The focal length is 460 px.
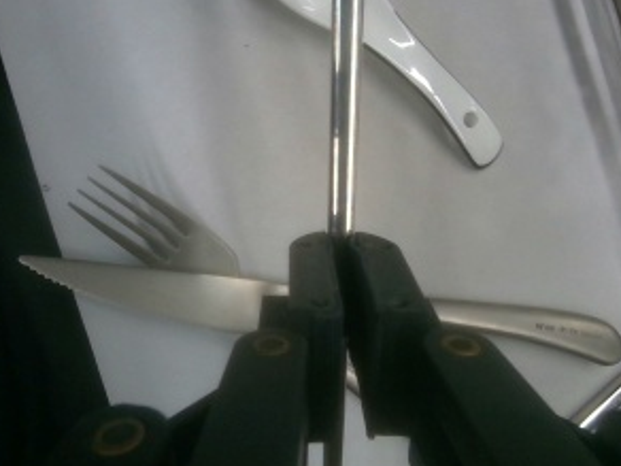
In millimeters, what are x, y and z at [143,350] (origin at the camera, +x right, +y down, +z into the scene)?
(-63, 44, 172)

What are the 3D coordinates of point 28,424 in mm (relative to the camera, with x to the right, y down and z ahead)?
(-125, 85, 200)

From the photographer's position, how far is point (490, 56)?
193mm

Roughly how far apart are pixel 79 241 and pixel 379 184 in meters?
0.117

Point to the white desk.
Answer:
(200,111)

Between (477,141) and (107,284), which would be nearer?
(107,284)

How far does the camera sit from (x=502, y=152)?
193 millimetres

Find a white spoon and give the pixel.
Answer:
(420, 64)

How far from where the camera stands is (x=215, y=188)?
17.8cm

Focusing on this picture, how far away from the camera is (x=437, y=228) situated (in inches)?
7.38

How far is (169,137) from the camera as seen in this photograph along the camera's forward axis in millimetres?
177

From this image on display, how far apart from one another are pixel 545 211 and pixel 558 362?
0.062 metres

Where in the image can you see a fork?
[152, 235]

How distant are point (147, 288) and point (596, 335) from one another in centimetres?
17.9

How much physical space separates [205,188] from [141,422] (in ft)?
0.429

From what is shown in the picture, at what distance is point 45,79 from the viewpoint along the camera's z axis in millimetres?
172

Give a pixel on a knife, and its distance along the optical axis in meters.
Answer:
(158, 290), 0.165 meters

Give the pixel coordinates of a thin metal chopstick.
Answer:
(343,111)

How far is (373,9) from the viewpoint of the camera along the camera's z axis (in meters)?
0.177

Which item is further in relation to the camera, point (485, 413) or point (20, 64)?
point (20, 64)

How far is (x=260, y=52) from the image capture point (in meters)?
0.182

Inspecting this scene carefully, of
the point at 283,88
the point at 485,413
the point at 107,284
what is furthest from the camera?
the point at 283,88
